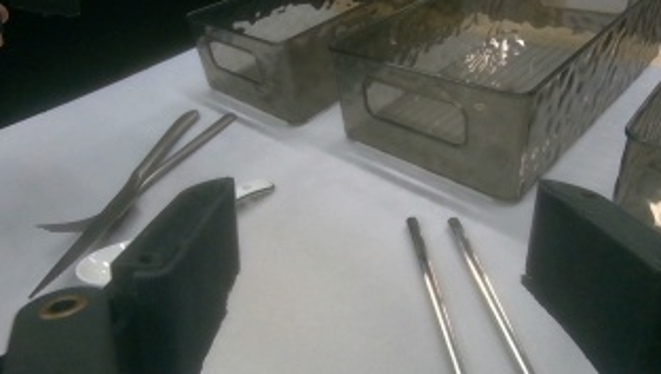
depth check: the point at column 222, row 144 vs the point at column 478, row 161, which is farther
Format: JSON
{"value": "point at column 222, row 144"}
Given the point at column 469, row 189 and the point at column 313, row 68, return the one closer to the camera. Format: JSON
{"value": "point at column 469, row 189"}
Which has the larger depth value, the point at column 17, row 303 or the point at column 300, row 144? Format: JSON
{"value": "point at column 300, row 144"}
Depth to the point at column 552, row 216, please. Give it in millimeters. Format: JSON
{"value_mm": 89}
